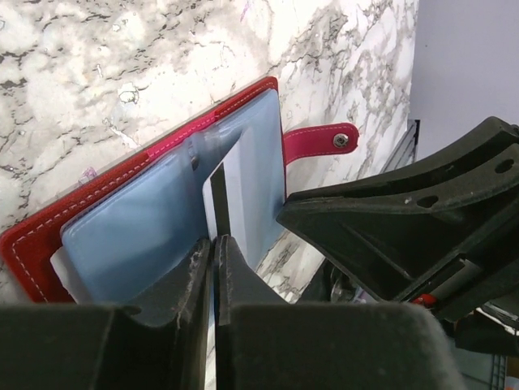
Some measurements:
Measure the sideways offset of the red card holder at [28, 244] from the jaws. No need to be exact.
Maybe 5 cm left.
